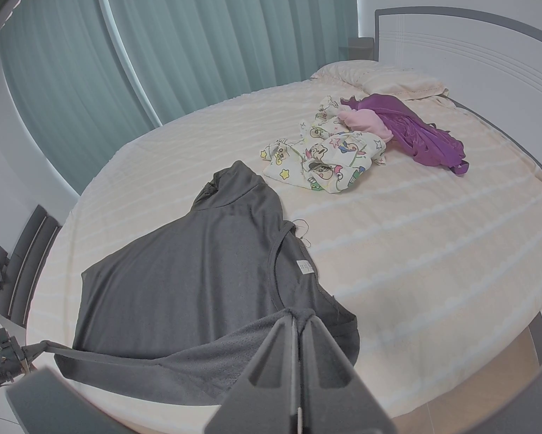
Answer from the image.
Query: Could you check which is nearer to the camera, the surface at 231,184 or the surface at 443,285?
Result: surface at 443,285
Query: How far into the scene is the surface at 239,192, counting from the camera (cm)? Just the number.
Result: 38.4
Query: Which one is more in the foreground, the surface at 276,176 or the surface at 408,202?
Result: surface at 408,202
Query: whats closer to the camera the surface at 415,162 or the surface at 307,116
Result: surface at 415,162
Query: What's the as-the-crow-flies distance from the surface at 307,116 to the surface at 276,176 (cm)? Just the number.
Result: 35.0
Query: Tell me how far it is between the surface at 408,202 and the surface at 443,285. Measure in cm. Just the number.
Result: 16.2
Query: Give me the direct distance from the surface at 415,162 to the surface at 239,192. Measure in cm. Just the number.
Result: 41.3
